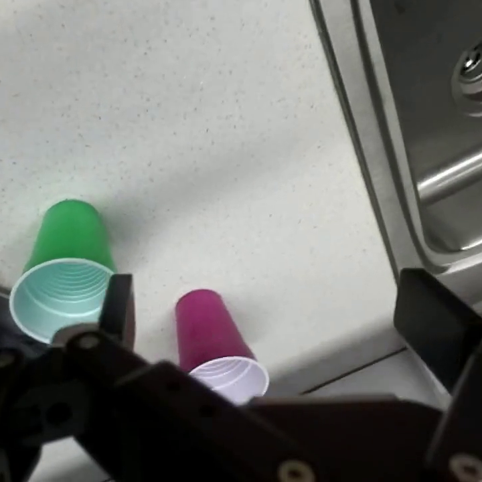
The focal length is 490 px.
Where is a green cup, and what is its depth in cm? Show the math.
Position in the image: (60, 286)
Edge pixels: (39, 340), (96, 210)
Span in the image = √((96 − 39)² + (340 − 210)²) = 142 px
Actual span ≈ 13.1 cm
Depth = focal length × actual span ÷ span in the image = 490 × 13.1 ÷ 142 = 45.2 cm
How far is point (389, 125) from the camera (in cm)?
47.7
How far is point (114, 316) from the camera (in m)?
0.134
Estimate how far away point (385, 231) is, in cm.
55.4
